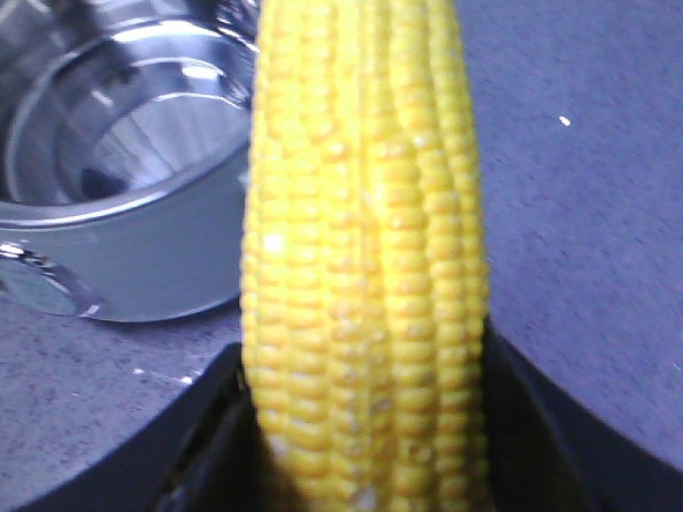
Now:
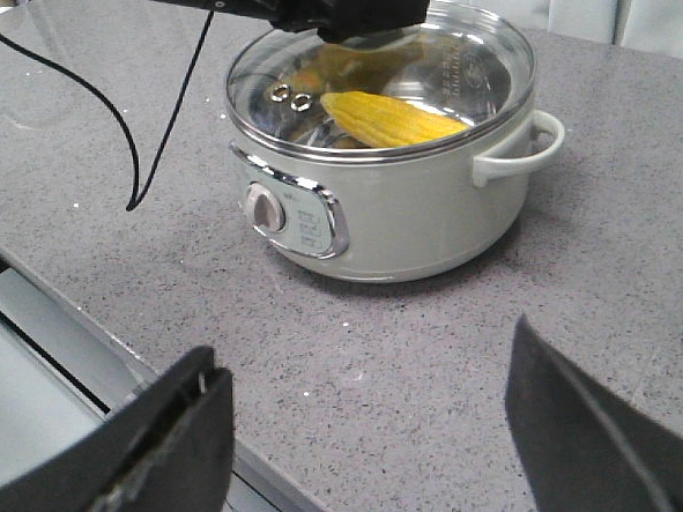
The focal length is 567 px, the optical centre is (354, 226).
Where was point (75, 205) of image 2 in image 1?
out of view
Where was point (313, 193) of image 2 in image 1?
[18, 262]
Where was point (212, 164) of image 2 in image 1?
out of view
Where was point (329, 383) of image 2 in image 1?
hidden
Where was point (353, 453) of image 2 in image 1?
out of view
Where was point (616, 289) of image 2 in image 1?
hidden
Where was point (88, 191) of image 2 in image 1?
out of view
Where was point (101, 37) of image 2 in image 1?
out of view
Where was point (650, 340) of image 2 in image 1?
hidden
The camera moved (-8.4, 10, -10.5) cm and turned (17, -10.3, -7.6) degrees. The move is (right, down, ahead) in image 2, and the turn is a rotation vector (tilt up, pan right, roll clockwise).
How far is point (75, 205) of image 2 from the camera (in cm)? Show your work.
Same point in image 1: out of view, so can't triangulate
Estimated depth ≈ 58.2 cm
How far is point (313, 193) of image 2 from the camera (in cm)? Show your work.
Same point in image 1: (18, 262)
Lens distortion: small
Without the rotation = (18, 262) rotated by (-17, 10.3, 7.6) degrees = (118, 390)
Parallax in y = 390 - 193 = 197 px
Pixels from centre = 390 - 226 = 164 px
Depth = (focal length * move down - pixels from centre * move ahead) / parallax = (567 * 10 - 164 * (-10.5)) / 197 = (5670 - (-1722)) / 197 = 7392 / 197 = 37.5 cm
